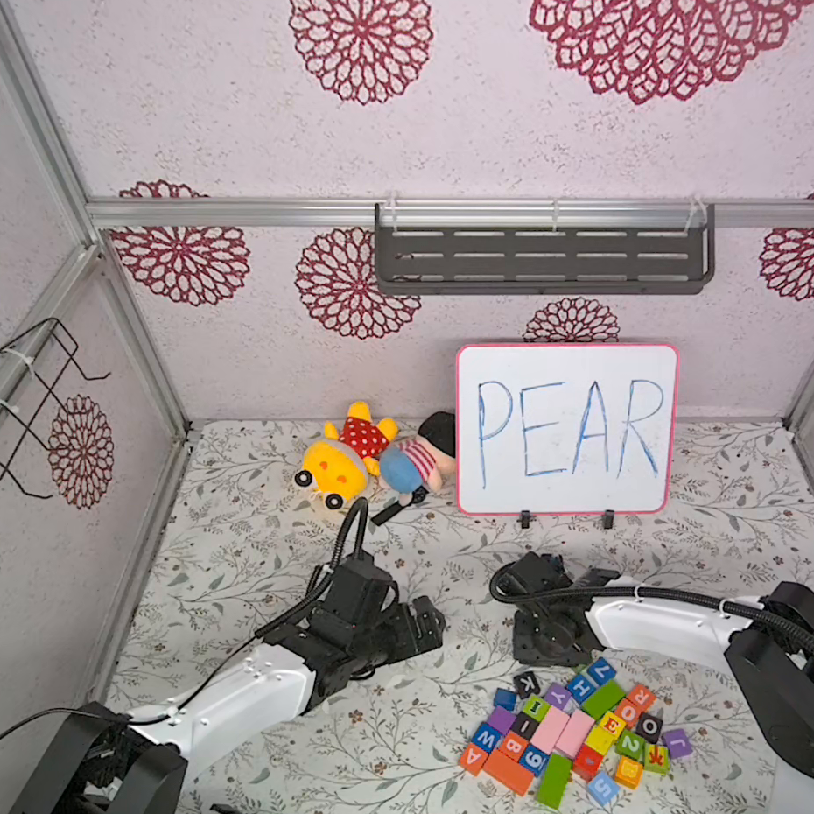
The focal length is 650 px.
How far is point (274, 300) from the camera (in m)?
1.07
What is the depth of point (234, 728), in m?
0.53
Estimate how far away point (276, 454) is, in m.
1.19
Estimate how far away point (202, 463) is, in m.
1.18
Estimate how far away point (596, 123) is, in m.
0.87
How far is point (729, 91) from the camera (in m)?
0.84
